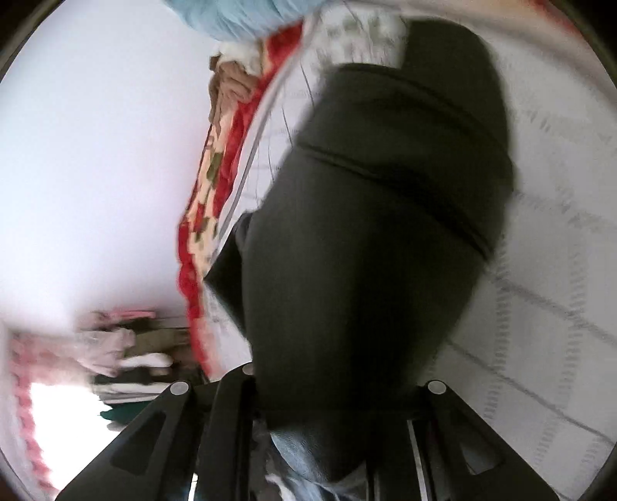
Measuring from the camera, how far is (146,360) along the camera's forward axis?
126.1 centimetres

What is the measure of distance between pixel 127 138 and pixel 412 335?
110.3cm

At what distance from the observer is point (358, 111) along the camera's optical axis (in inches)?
3.32

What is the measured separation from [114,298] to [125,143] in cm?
131.1

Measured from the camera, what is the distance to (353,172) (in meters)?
0.087

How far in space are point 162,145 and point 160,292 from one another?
1231mm

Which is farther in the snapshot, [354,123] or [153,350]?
[153,350]

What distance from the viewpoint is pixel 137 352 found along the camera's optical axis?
1.288 meters

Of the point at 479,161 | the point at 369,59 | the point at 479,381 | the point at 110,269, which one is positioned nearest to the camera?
the point at 479,161

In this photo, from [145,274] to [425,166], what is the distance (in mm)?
1744

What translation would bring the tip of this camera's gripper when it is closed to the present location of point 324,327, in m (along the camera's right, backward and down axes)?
(0.006, 0.047, -0.013)

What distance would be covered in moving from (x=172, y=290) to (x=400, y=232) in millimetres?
1933

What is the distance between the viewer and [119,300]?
146.8cm

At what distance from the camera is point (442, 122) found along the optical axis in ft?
0.255

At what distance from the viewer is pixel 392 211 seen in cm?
8.3

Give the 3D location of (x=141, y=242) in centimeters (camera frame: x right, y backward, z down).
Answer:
(-95.7, -115.6, -10.5)

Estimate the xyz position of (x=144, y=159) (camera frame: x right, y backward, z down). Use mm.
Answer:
(-697, -793, -435)

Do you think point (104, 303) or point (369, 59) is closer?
point (369, 59)

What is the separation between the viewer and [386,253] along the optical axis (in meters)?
0.082

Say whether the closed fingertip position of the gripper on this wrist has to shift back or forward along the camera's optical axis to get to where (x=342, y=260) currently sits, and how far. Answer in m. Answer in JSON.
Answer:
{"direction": "back", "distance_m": 0.045}

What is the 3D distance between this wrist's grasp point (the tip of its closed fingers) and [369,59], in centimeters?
23.0

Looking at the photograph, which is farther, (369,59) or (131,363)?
(131,363)

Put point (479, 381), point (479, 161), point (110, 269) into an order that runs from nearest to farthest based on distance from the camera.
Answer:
1. point (479, 161)
2. point (479, 381)
3. point (110, 269)

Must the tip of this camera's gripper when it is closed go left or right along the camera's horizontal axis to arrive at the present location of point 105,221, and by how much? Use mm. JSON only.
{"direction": "left", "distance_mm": 1058}

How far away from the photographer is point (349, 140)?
3.37 inches

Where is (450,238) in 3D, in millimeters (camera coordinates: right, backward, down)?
(58, -83, -9)

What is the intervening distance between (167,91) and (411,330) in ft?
3.302
